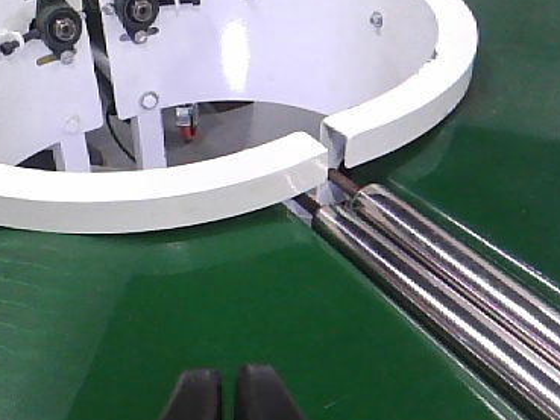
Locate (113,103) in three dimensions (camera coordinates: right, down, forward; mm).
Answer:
(-250, -159, 1114)

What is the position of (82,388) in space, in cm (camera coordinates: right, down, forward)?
(-12.4, 11.3, 46.2)

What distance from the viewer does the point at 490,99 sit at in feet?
2.521

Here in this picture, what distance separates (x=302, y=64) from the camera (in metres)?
1.076

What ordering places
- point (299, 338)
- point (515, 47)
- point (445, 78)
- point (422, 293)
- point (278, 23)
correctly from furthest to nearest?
point (278, 23) → point (515, 47) → point (445, 78) → point (422, 293) → point (299, 338)

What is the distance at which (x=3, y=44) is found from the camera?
92.5cm

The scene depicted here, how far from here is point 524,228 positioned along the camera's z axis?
60.2cm

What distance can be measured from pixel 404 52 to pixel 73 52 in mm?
434

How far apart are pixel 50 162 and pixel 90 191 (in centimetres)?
56.8

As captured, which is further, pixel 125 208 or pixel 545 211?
pixel 545 211

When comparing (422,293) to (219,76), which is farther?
(219,76)

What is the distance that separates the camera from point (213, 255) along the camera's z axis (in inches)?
22.25

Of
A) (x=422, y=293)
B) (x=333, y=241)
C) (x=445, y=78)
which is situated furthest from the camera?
(x=445, y=78)

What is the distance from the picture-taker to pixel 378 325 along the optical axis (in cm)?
50.8

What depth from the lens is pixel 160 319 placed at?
512mm

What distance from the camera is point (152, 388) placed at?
0.462m

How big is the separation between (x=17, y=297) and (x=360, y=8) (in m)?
0.629

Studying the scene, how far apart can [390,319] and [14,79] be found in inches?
25.62

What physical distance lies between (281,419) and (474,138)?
638 millimetres

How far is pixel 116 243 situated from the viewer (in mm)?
574

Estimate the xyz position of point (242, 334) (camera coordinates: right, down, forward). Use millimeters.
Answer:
(-26, 84, 501)

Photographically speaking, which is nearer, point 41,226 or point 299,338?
point 299,338

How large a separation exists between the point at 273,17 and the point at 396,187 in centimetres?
49.5
